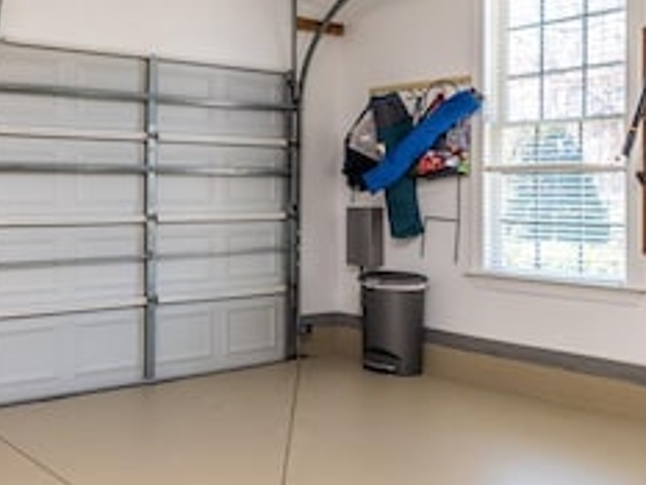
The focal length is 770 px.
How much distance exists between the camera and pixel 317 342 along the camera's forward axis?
655 cm

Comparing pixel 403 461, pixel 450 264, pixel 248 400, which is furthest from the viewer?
pixel 450 264

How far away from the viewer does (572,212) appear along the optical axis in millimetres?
5479

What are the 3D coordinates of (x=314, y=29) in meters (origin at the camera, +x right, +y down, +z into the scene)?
(-0.11, -1.73, 6.28)

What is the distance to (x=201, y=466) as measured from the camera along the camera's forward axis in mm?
3737

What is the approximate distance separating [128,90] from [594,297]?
3.19 m

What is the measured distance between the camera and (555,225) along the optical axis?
5.57 meters

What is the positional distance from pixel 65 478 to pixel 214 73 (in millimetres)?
3240

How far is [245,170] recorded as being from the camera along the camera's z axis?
230 inches

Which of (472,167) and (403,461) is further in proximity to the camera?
(472,167)

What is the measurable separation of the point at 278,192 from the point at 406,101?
117cm

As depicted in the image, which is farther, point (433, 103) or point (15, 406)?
point (433, 103)

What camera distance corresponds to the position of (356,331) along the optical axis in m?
6.46

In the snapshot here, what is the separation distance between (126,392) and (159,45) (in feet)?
7.89

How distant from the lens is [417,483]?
3.76 m

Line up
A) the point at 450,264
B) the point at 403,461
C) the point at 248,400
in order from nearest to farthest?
the point at 403,461 → the point at 248,400 → the point at 450,264

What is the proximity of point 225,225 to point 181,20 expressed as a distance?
1.55m

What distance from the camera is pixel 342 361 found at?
6312mm

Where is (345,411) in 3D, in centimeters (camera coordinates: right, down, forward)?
(8, 100, 487)

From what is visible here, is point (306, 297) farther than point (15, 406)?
Yes

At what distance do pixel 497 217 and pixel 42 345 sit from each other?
322 centimetres

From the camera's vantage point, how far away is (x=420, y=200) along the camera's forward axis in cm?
610

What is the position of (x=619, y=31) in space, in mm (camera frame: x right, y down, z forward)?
(1699, -1298, 5213)
